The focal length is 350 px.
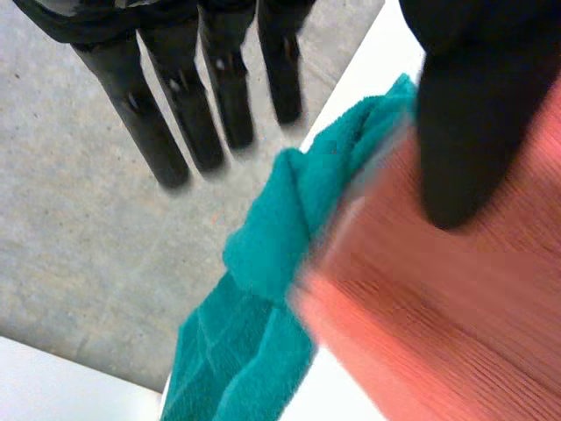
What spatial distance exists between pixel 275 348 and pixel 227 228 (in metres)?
0.34

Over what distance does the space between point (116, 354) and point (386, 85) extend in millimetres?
532

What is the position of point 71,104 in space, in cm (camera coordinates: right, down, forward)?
(-28.5, -14.8, 46.3)

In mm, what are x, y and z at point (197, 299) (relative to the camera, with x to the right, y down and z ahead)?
(-133, 137, 547)

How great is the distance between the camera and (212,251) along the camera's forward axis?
1.777ft

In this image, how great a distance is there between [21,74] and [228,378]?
0.47 meters

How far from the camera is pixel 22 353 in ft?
1.52

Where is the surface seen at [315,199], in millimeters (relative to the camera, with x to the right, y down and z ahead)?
(27, -11, 272)

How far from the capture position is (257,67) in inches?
20.45

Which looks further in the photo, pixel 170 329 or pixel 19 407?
pixel 170 329

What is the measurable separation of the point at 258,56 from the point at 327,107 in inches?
5.10

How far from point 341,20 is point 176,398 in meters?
0.56

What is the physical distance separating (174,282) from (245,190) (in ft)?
0.59

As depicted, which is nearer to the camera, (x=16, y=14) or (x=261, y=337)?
(x=261, y=337)

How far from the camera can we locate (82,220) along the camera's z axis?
0.49 m

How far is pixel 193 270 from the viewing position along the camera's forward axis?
53.8cm

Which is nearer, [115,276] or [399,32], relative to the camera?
[399,32]

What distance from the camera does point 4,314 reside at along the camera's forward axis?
478mm

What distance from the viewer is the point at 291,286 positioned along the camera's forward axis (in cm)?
23.5

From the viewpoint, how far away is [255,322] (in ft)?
0.82

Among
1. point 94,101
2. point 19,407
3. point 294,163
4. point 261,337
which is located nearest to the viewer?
point 261,337

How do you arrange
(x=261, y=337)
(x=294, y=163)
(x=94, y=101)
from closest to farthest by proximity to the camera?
(x=261, y=337) → (x=294, y=163) → (x=94, y=101)

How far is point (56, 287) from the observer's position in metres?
0.49
